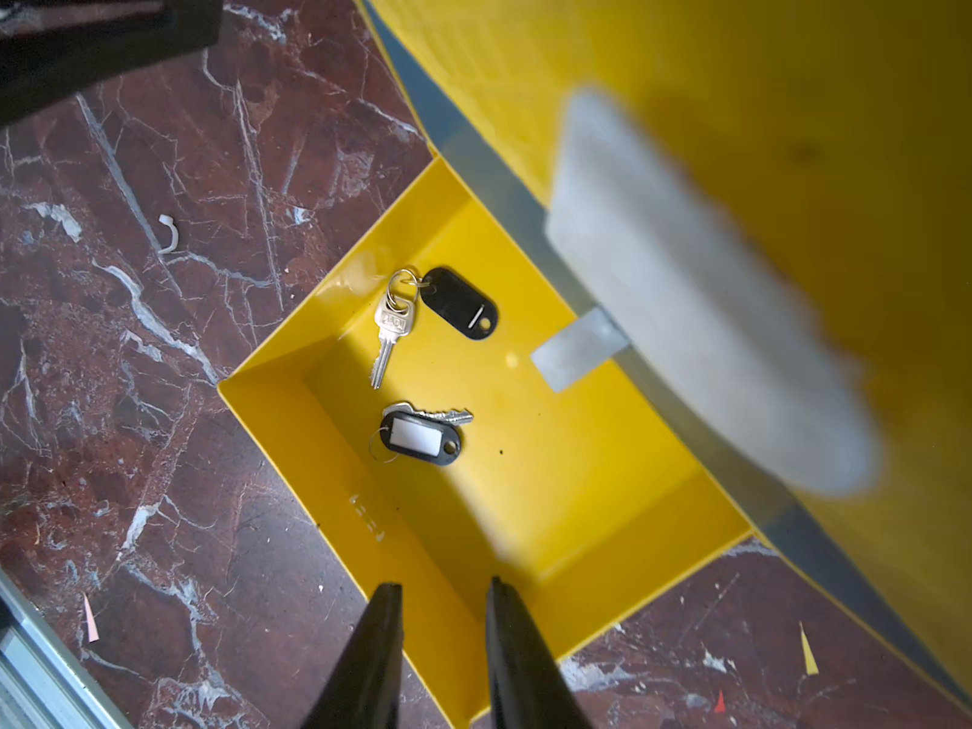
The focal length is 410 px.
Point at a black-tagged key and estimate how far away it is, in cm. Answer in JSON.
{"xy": [449, 294], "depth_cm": 23.0}
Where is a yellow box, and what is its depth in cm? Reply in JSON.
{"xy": [574, 502], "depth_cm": 22.3}
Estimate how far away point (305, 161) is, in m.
0.254
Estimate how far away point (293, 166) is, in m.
0.255
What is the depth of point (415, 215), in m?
0.196
